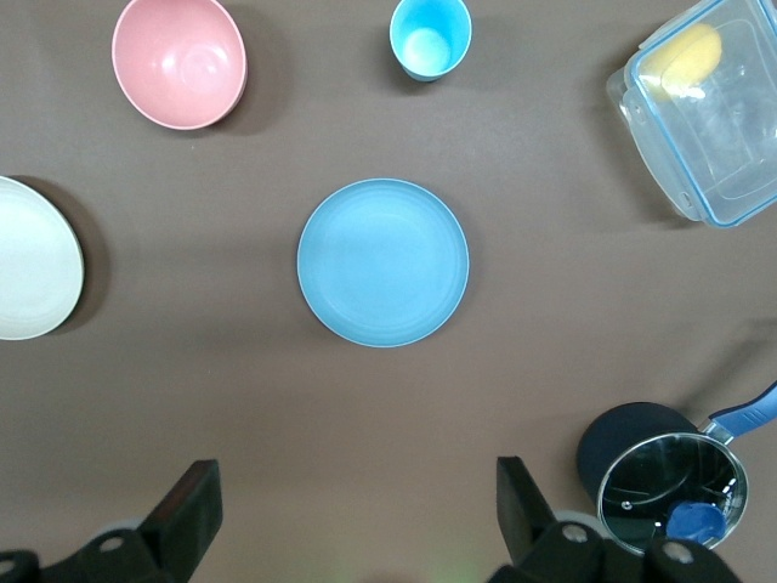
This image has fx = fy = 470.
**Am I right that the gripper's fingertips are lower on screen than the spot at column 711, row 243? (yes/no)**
yes

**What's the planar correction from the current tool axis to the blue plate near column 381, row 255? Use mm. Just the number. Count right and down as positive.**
(3, -58)

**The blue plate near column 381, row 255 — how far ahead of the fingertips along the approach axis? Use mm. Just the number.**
410

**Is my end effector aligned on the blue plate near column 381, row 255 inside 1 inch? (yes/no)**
no

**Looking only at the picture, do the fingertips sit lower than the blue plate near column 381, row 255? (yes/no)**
yes

